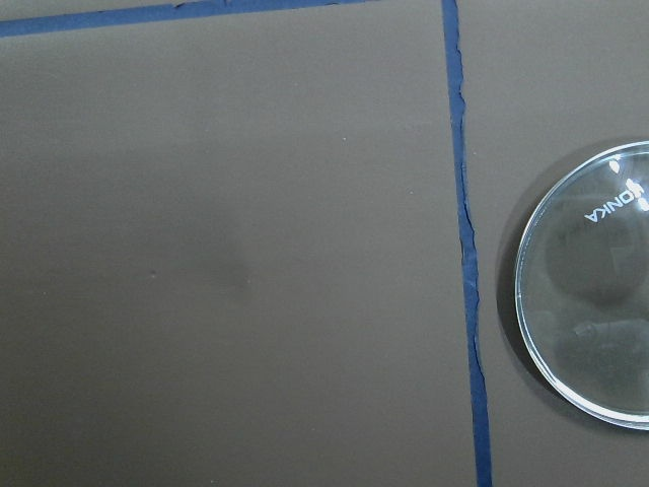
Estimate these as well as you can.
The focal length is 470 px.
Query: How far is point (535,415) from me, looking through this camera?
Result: Close to 29.3 centimeters.
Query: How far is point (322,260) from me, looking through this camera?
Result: Close to 29.3 centimeters.
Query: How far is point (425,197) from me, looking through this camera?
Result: Close to 29.1 centimeters.
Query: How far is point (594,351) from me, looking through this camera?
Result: Close to 28.9 centimeters.
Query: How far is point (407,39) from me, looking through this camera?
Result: Close to 28.9 centimeters.
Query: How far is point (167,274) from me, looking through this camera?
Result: Close to 29.5 centimeters.
